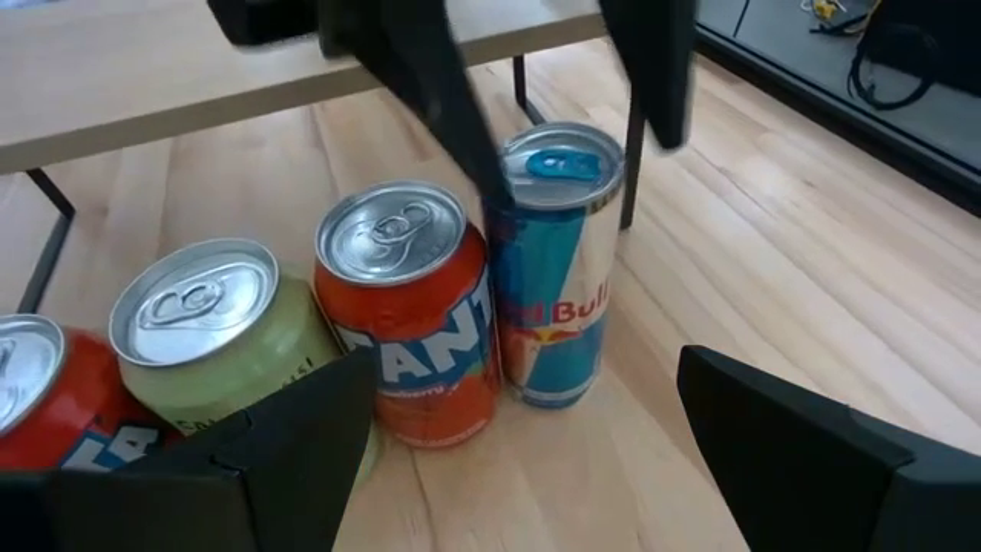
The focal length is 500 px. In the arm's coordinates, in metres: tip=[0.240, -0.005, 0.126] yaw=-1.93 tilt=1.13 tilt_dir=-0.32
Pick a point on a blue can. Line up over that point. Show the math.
Blue can: at (560, 267)
Spot straight below the gripper: (544, 550)
Error right in the picture ≈ 0.012 m
Error up in the picture ≈ 0.065 m
Picture right, in the arm's axes = (cos(yaw), sin(yaw)) = (cos(-1.93), sin(-1.93)) = (-0.352, -0.936)
Picture up, in the arm's axes = (-sin(yaw), cos(yaw)) = (0.936, -0.352)
Move = error right × picture right + error up × picture up = 0.012 × (-0.352, -0.936) + 0.065 × (0.936, -0.352) = (0.057, -0.034) m
Goal = tip + move = (0.240, -0.005) + (0.057, -0.034) = (0.297, -0.039) m
Length of the move = √(0.057² + (-0.034)²) = 0.066 m
Lined up already (within 0.02 m)? 0.066 ≥ 0.02, so no
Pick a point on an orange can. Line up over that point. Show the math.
Orange can: at (411, 308)
Spot straight below the gripper: (544, 550)
Error right in the picture ≈ -0.039 m
Error up in the picture ≈ 0.045 m
Picture right, in the arm's axes = (cos(yaw), sin(yaw)) = (cos(-1.93), sin(-1.93)) = (-0.352, -0.936)
Picture up, in the arm's axes = (-sin(yaw), cos(yaw)) = (0.936, -0.352)
Move = error right × picture right + error up × picture up = -0.039 × (-0.352, -0.936) + 0.045 × (0.936, -0.352) = (0.056, 0.021) m
Goal = tip + move = (0.240, -0.005) + (0.056, 0.021) = (0.296, 0.016) m
Length of the move = √(0.056² + 0.021²) = 0.060 m
Lined up already (within 0.02 m)? 0.060 ≥ 0.02, so no
